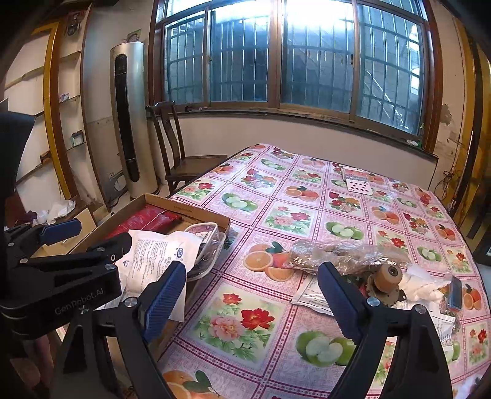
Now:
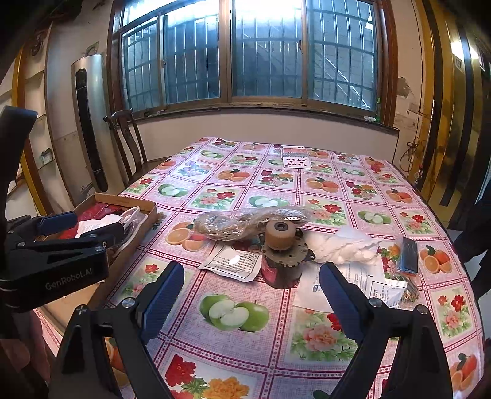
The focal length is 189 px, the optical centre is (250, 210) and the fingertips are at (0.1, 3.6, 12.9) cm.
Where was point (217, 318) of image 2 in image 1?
[314, 355]
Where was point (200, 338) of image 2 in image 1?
[299, 377]
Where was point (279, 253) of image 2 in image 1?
[381, 294]
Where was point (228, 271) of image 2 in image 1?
[323, 307]
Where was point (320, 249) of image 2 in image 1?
[403, 288]
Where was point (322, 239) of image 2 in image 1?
[405, 278]
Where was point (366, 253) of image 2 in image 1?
[438, 294]
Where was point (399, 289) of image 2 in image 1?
[449, 323]
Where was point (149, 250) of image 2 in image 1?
[224, 275]
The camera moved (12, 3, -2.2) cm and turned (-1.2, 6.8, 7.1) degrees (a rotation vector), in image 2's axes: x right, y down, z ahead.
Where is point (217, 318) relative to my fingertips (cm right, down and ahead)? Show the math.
Same point in image 1: (314, 355)
Lens distortion: too large to triangulate
Depth ≈ 20.6 cm
Right of the camera ≈ -4.1 cm
Down from the camera ≈ 13.4 cm
From the fingertips = (right, down, depth) - fingertips = (-4.1, 13.4, 20.6) - (0.1, 3.6, 12.9) = (-4.2, 9.8, 7.7) cm
If I closed now, would that point be between the fingertips? no
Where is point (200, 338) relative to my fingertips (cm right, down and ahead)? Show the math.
Same point in image 1: (299, 377)
Lens distortion: too large to triangulate
Depth ≈ 18.1 cm
Right of the camera ≈ -5.8 cm
Down from the camera ≈ 15.2 cm
From the fingertips = (right, down, depth) - fingertips = (-5.8, 15.2, 18.1) - (0.1, 3.6, 12.9) = (-5.9, 11.6, 5.2) cm
If I closed now, would that point be between the fingertips? no
